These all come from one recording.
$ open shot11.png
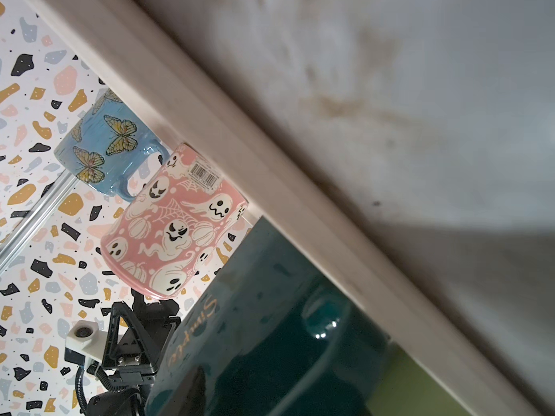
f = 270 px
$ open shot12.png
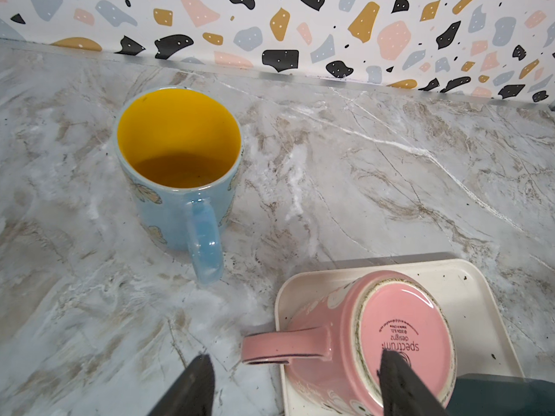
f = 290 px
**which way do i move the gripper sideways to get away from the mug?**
right

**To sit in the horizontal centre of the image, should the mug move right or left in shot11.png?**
right

